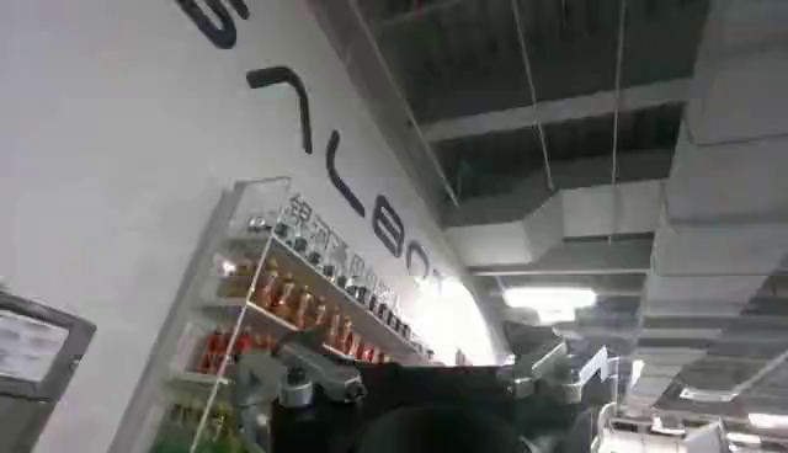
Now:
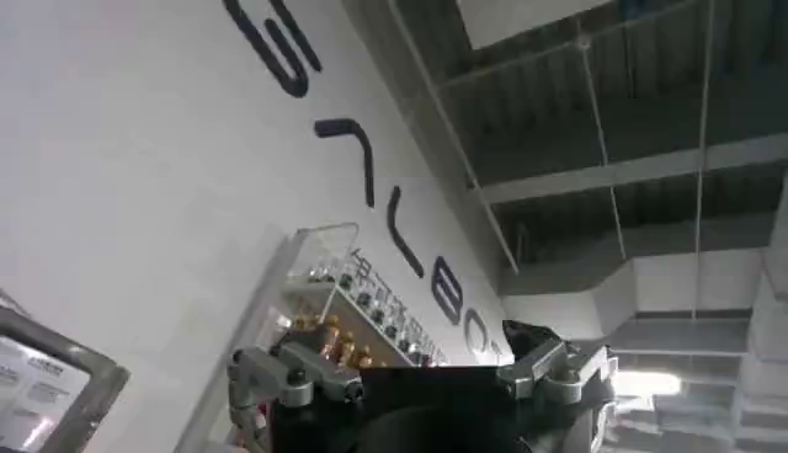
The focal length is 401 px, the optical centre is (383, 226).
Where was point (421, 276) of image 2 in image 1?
[362, 214]
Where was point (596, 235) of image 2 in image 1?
[528, 170]
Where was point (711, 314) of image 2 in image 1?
[624, 237]
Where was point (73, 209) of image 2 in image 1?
out of view
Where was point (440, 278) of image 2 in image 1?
[381, 215]
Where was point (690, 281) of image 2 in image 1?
[609, 206]
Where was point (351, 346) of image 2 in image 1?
[291, 285]
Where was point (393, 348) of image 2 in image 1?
[331, 285]
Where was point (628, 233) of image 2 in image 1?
[555, 168]
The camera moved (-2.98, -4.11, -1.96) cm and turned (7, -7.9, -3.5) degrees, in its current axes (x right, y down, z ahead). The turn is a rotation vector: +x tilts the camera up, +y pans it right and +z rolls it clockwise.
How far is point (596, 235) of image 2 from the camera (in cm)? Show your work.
In image 1: (528, 170)
Lens distortion: small
Corrected for the turn = (528, 170) rotated by (-7, 7.9, 3.5) degrees = (595, 229)
Disparity in y = 229 − 235 = -6 px, too small to triangulate
Depth ≈ 195.7 cm
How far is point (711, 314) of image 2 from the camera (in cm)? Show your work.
In image 1: (624, 237)
Lens distortion: small
Corrected for the turn = (624, 237) rotated by (-7, 7.9, 3.5) degrees = (708, 309)
Disparity in y = 309 − 314 = -5 px, too small to triangulate
Depth ≈ 188.5 cm
